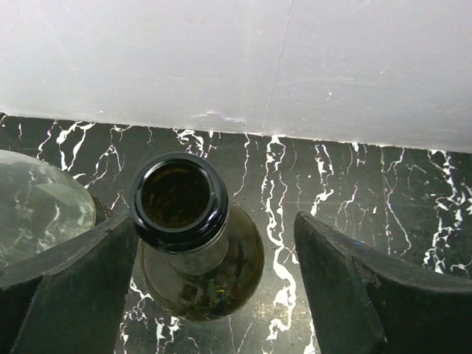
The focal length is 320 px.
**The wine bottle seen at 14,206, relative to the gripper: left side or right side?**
The wine bottle seen at 14,206? left.

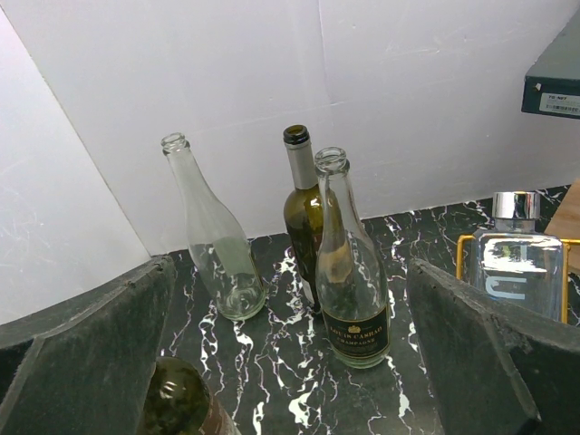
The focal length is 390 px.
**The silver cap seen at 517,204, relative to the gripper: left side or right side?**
The silver cap seen at 517,204? right.

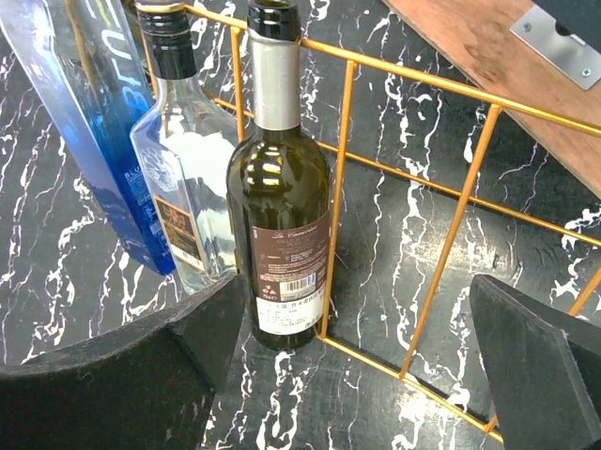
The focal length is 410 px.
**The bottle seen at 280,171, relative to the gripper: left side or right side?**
The bottle seen at 280,171? left.

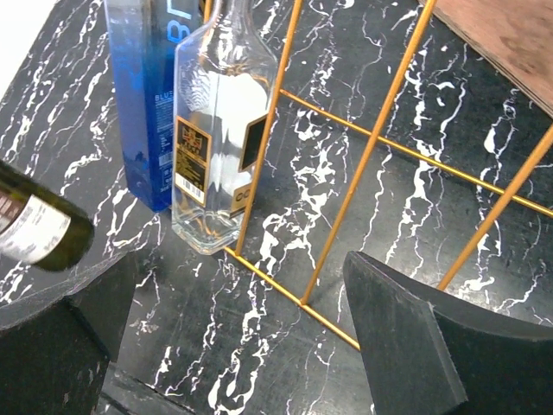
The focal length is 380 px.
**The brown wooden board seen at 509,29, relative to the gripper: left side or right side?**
The brown wooden board seen at 509,29? right.

